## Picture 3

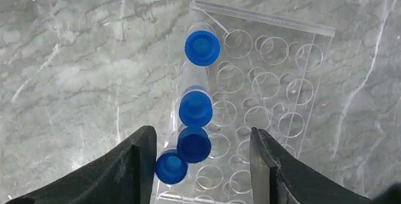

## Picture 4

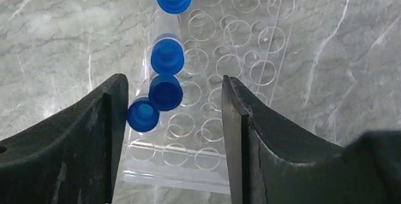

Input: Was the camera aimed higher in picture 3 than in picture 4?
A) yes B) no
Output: A
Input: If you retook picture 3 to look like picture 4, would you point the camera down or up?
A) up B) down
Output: B
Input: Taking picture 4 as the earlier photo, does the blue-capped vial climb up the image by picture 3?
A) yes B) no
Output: B
